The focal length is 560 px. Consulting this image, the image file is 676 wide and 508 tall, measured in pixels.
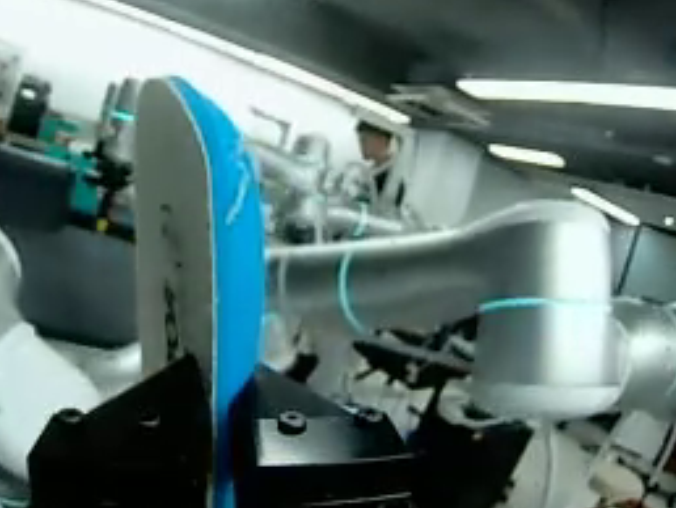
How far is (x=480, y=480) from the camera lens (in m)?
2.23

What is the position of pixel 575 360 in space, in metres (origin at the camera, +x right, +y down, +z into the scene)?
(0.195, 0.090, 0.418)

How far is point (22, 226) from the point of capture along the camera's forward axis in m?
1.90

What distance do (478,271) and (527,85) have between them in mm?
4170

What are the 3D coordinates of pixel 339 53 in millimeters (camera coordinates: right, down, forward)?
(65, -2366, 6296)

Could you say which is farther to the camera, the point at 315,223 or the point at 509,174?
the point at 509,174

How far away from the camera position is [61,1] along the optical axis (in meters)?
5.39

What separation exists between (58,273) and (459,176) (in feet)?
21.37

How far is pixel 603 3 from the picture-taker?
373.7cm

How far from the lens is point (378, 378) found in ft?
11.54

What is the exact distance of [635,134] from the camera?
559.2 cm

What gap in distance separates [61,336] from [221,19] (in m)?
5.39

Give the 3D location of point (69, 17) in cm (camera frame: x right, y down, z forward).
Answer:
(-309.7, -276.1, 548.8)

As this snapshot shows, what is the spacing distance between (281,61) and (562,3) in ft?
11.84

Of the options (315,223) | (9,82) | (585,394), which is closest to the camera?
(585,394)

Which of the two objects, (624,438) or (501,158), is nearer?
(624,438)

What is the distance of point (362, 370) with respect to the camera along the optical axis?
11.527ft

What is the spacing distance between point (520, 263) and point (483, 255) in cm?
3.6

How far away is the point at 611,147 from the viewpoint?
5.96 m

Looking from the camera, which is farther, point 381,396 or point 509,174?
point 509,174

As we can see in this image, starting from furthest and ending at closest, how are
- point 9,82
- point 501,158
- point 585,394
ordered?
1. point 501,158
2. point 9,82
3. point 585,394

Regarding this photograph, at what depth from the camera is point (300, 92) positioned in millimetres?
6578

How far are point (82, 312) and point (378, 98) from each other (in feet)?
19.03
